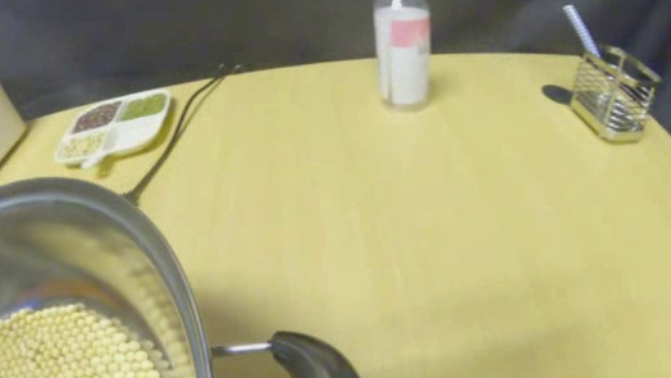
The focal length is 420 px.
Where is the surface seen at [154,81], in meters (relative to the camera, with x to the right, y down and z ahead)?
(-0.291, -0.209, 0.612)

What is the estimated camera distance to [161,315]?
159 mm

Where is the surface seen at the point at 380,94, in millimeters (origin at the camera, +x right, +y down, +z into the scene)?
(58, -132, 495)

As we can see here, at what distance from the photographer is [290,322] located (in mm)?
282

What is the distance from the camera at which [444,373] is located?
243mm

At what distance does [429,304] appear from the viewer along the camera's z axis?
28.8 cm

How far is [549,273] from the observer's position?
30.1 centimetres

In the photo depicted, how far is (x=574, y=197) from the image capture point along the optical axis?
1.199ft

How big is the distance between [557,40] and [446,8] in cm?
21.9

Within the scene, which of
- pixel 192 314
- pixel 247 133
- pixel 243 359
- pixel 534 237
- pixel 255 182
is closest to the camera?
pixel 192 314

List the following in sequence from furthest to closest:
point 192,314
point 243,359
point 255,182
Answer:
point 255,182
point 243,359
point 192,314

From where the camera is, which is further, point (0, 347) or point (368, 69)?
point (368, 69)

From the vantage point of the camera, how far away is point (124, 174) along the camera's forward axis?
426 millimetres

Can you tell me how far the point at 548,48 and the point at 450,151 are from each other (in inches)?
15.63

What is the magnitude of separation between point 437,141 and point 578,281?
0.224 m

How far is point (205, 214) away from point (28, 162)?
0.332m

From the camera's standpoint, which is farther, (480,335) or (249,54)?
(249,54)

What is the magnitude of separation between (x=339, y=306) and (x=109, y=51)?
22.47 inches

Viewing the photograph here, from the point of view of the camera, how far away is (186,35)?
56.3 centimetres

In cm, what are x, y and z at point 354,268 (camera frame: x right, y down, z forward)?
(1.6, 7.0, 31.8)

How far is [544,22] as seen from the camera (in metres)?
0.575

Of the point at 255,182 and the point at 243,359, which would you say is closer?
the point at 243,359

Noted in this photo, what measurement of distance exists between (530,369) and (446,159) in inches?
9.76
